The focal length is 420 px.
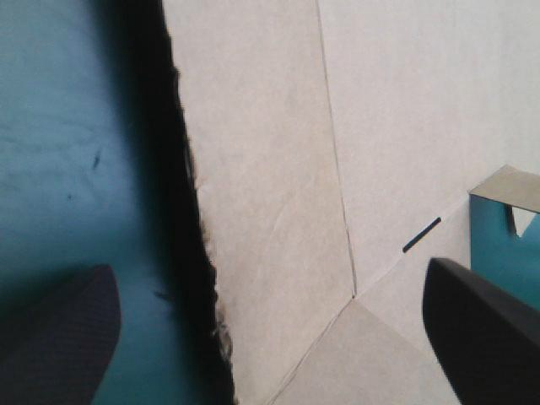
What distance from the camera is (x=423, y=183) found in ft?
0.946

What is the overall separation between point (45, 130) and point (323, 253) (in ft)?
0.438

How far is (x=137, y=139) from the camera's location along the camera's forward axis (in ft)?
0.449

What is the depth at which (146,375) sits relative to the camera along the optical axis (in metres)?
0.141

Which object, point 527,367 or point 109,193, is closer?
point 527,367

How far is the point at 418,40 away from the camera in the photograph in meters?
0.278

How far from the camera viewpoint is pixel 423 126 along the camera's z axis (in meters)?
0.286

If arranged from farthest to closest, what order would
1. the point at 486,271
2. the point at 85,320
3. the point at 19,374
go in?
the point at 486,271, the point at 85,320, the point at 19,374

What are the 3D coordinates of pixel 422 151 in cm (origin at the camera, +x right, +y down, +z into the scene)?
(10.6, -2.1, 28.6)

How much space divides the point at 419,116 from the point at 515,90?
22.2cm

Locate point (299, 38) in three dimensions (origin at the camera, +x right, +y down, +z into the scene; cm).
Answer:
(1.5, -6.6, 19.2)

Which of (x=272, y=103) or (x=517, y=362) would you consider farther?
(x=272, y=103)

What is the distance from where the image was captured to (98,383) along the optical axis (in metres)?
0.108

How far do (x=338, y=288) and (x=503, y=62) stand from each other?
312 mm

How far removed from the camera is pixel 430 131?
0.967 feet

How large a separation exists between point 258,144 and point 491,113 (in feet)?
0.987

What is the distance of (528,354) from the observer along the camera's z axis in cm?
7.6
